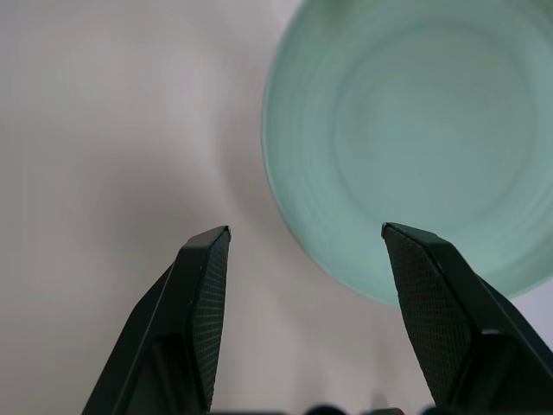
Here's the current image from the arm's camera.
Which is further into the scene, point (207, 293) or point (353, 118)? point (353, 118)
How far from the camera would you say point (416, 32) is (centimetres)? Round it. 18 centimeters
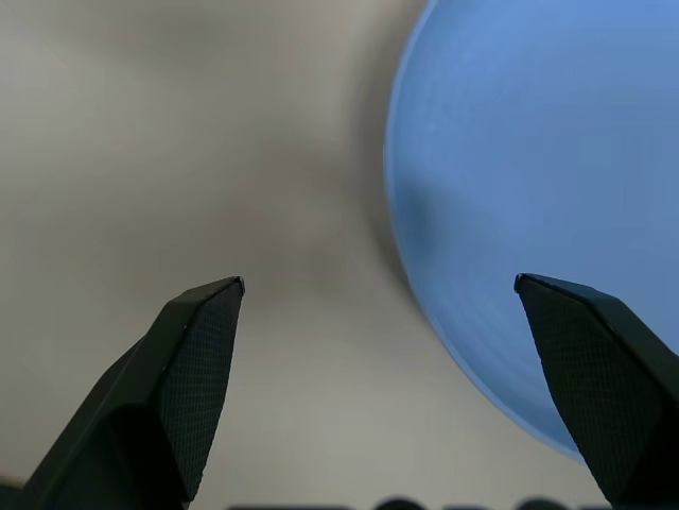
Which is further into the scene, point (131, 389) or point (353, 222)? point (353, 222)
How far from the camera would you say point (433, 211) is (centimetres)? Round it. 15 centimeters
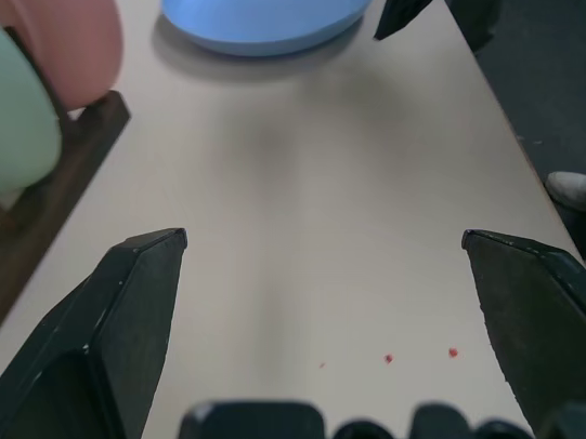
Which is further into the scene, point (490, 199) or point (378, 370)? point (490, 199)
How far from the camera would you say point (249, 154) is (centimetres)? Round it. 27 centimeters
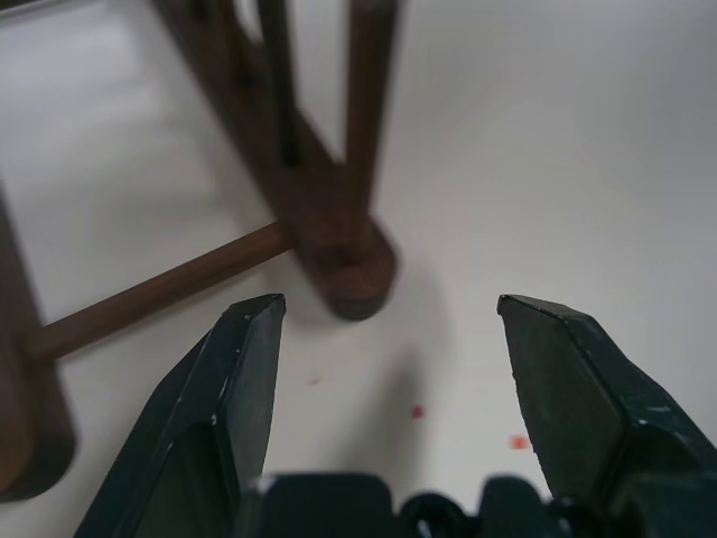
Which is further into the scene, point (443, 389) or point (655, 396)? point (443, 389)
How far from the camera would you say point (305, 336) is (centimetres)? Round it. 13 centimeters
